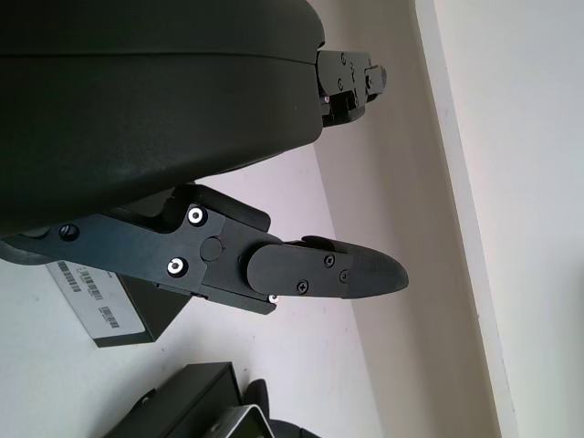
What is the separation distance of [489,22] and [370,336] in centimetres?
45.7

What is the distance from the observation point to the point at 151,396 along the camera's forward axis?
0.610ft

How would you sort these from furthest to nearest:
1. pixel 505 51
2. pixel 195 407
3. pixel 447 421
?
pixel 447 421 → pixel 505 51 → pixel 195 407

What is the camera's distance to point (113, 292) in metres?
0.153

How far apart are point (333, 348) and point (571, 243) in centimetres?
32.2

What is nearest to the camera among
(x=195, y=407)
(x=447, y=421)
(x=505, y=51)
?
(x=195, y=407)

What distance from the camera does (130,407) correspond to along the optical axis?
179mm

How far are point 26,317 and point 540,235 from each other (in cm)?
51.9

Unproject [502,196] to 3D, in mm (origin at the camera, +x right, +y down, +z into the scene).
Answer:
(267, -24, 450)

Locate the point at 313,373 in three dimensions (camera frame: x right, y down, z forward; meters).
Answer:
(0.024, 0.172, 0.388)

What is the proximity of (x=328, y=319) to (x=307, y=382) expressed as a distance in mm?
104

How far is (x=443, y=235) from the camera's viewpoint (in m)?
0.488

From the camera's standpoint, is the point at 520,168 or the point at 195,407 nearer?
the point at 195,407

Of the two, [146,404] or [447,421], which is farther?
[447,421]

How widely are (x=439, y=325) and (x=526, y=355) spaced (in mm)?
117

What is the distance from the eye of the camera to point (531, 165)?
43.1cm

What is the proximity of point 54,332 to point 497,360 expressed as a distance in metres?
0.548

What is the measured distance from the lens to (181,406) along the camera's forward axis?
0.168 m

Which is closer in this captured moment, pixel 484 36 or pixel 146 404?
pixel 146 404

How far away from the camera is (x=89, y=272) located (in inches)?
6.00

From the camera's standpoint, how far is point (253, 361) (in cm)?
28.6

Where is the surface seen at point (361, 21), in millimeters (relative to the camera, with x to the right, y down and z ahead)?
(90, -249, 456)

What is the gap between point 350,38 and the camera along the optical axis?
46.6 cm
